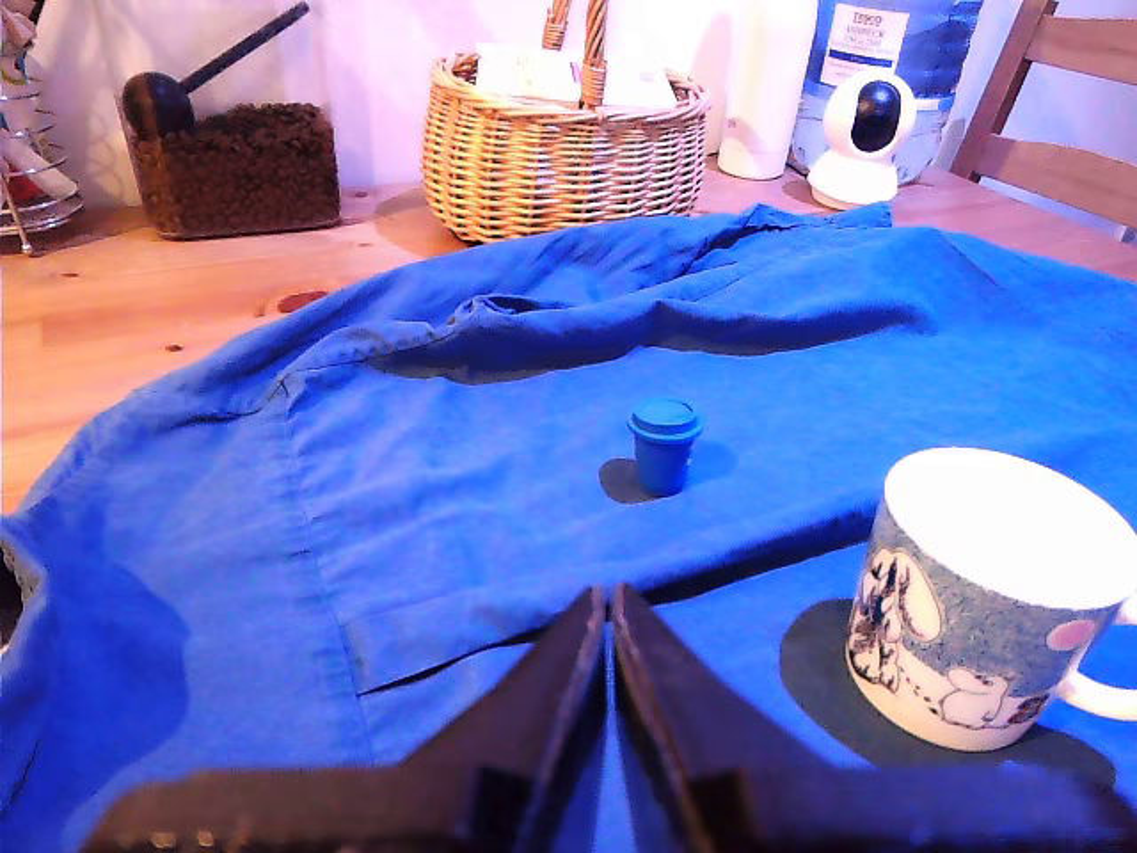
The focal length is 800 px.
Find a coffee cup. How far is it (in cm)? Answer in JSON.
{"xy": [995, 605], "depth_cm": 24.7}
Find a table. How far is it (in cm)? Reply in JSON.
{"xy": [443, 516], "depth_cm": 37.0}
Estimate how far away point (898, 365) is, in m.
0.51
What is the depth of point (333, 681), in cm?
29.3
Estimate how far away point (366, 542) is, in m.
0.35
